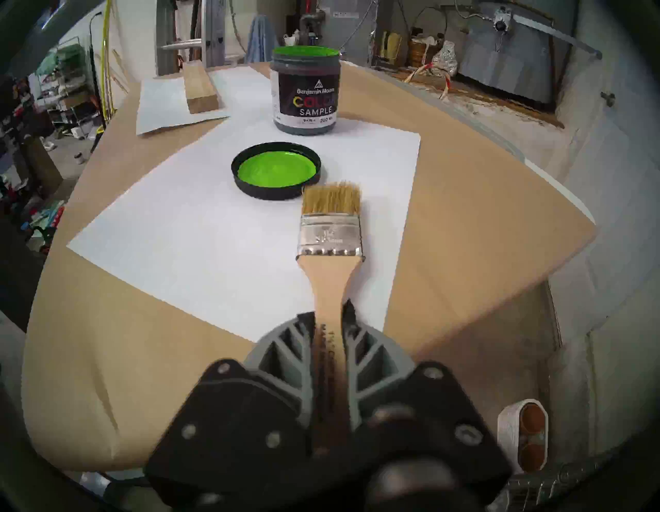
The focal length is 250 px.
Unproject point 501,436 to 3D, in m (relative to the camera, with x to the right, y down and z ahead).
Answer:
(0.555, 0.596, 0.651)

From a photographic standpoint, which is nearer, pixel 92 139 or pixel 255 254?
pixel 255 254

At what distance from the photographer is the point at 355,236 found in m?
0.135

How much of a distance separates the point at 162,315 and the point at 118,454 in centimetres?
6.9

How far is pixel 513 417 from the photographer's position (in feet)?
2.127

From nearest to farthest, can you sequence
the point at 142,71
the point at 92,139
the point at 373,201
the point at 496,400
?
the point at 373,201, the point at 496,400, the point at 142,71, the point at 92,139

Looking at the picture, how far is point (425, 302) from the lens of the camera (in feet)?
0.449

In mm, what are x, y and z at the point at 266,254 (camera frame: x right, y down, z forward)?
(-37, 3, 152)

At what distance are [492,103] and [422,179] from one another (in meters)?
1.402

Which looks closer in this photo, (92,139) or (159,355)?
(159,355)

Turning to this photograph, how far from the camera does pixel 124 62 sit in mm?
1679

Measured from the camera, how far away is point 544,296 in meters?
1.051

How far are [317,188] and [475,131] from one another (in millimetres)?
283

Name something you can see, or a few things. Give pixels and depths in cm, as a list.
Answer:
- brush [330,228]: 13.9 cm
- black lid [276,173]: 20.5 cm

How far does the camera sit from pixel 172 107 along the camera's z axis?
0.310 m

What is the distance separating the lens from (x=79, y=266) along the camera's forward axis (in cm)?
13.5

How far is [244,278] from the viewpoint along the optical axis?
14.0 cm

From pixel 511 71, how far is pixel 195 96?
152.1 centimetres
